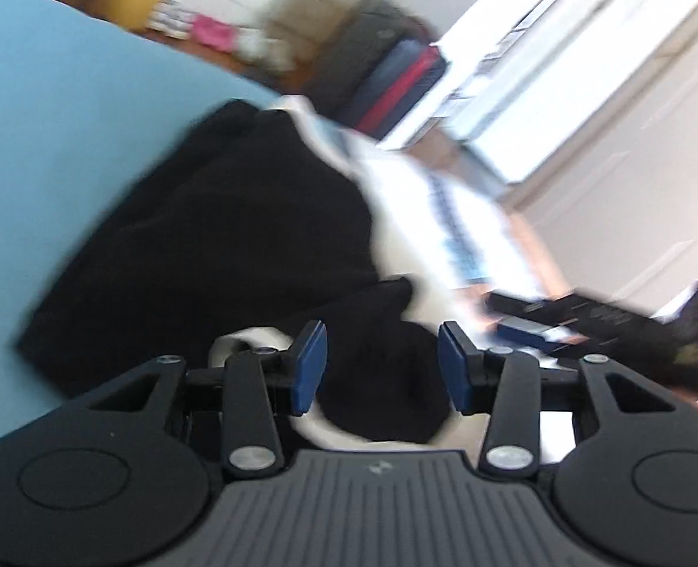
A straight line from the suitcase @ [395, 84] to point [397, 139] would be 0.8 ft long.
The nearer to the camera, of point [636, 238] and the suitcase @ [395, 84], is the suitcase @ [395, 84].
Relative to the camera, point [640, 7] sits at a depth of 5.8 ft.
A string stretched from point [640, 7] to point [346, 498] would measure 9.5 ft.
